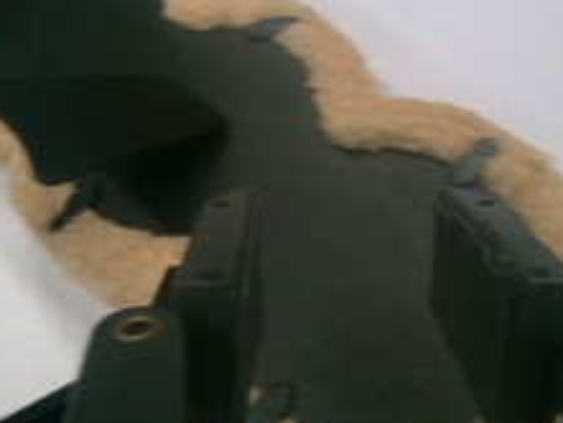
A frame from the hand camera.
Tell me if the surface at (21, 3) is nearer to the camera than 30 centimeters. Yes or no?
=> Yes.
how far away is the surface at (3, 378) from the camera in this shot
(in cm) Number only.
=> 18.9
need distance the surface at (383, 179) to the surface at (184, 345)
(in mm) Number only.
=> 115
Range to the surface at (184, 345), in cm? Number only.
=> 6.7
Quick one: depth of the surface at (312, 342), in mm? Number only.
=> 152
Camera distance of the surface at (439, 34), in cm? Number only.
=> 23.3
